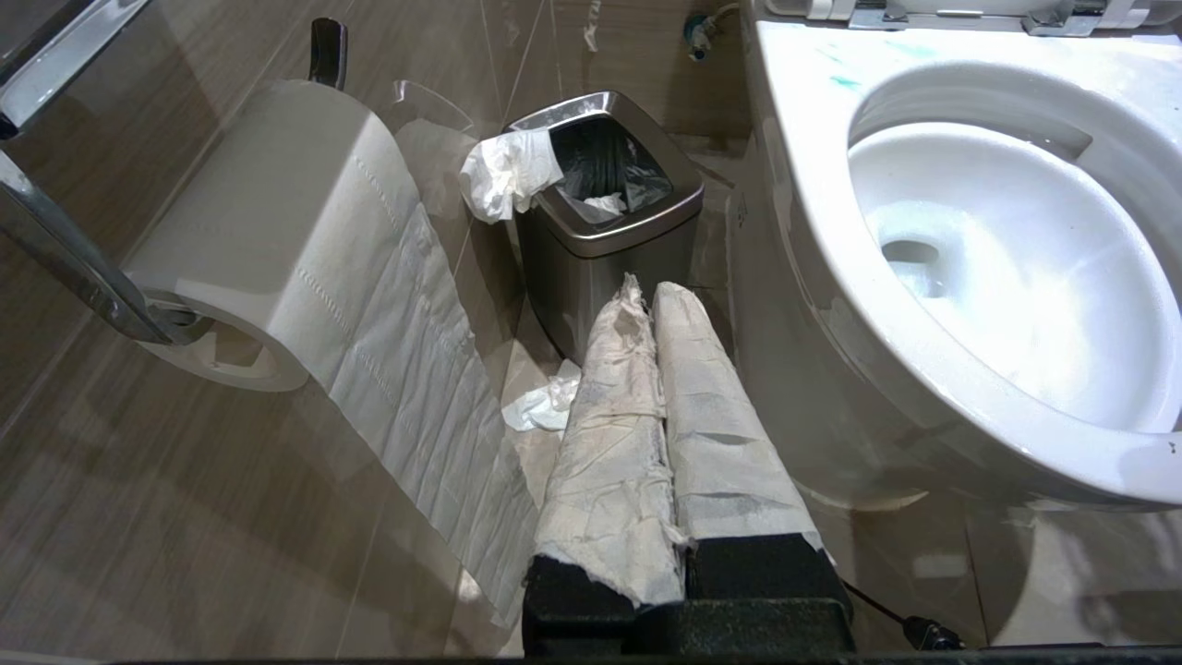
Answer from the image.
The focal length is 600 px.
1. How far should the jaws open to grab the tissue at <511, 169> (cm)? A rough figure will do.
11 cm
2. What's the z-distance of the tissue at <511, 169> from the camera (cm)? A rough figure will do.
66 cm
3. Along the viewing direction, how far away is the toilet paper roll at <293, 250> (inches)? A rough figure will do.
8 in
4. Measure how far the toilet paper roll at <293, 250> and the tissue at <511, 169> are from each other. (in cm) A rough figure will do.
49 cm
